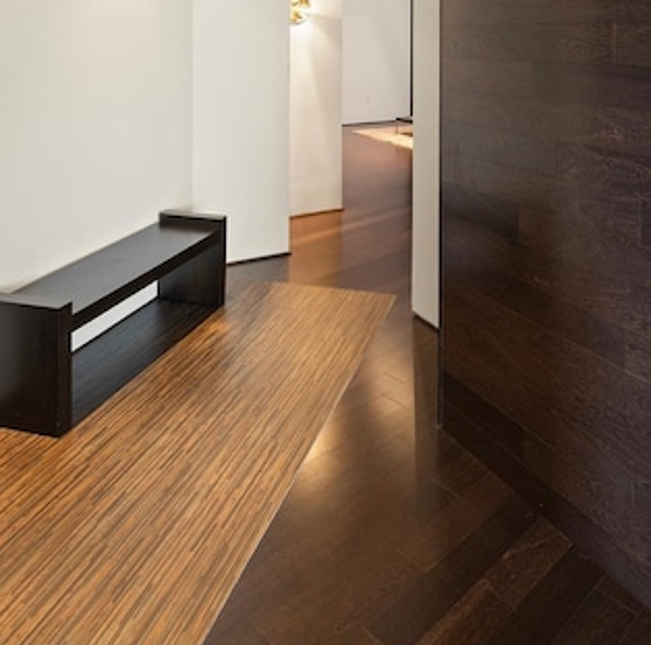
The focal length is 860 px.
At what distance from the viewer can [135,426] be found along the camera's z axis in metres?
3.65

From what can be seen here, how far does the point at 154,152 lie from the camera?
5.35m

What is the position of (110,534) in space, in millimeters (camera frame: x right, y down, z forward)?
(-668, 655, 2816)

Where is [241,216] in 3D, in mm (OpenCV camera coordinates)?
(-607, -783, 6276)

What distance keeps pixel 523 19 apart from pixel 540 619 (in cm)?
175

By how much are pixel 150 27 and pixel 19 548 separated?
134 inches

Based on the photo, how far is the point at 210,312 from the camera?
5217 millimetres

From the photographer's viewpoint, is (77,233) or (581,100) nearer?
(581,100)

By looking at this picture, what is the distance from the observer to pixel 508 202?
9.06 ft

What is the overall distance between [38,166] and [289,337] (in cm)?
155

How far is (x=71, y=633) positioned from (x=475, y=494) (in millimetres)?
1325

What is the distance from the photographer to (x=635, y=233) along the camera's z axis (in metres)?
2.17

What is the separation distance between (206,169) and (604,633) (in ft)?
14.8

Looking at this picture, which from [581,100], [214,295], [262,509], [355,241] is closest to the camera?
[581,100]

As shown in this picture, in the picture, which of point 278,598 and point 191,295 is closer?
point 278,598

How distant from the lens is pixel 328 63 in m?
7.78

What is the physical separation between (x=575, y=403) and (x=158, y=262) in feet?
8.56

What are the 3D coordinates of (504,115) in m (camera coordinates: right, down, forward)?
(0.59, -0.69, 2.75)

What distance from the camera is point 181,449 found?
340 centimetres

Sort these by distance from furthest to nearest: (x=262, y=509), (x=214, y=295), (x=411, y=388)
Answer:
(x=214, y=295)
(x=411, y=388)
(x=262, y=509)

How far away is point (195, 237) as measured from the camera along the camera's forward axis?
506 centimetres

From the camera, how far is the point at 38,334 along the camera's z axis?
3.53 metres

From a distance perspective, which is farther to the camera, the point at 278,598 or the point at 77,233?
the point at 77,233
